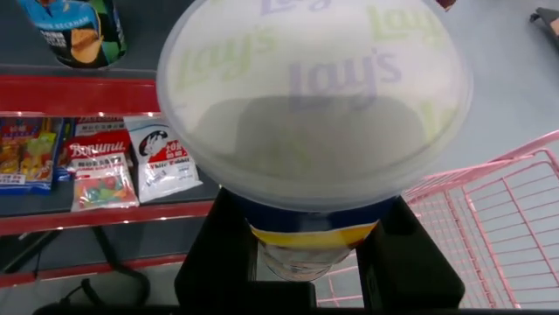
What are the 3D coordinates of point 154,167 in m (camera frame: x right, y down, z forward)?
(-0.278, 0.015, 0.652)

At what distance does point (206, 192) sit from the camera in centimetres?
68.1

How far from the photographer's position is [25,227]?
23.58 inches

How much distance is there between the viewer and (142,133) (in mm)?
658

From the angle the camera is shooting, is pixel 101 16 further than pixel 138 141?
No

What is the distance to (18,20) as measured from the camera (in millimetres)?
293

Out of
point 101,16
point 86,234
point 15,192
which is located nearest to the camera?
point 101,16

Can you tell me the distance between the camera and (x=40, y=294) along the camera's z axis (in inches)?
35.15

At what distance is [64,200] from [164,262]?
1.471ft

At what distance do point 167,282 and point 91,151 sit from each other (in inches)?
22.23

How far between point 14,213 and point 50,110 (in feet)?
1.463

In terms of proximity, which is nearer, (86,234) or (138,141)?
(138,141)

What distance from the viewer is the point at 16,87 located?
0.268 metres

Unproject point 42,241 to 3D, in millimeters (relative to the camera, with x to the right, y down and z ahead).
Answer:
(-721, 244, 891)

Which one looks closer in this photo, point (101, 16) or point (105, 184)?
point (101, 16)

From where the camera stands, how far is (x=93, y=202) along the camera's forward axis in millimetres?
615

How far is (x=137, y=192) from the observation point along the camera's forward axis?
64.5 cm

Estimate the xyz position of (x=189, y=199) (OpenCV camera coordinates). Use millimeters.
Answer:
(-202, 88, 668)

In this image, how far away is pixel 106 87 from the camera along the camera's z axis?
28.5 centimetres

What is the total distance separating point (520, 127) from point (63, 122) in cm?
234.0

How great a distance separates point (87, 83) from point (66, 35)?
0.048m

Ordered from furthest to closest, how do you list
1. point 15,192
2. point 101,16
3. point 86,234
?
point 86,234 → point 15,192 → point 101,16

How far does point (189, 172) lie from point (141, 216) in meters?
0.144
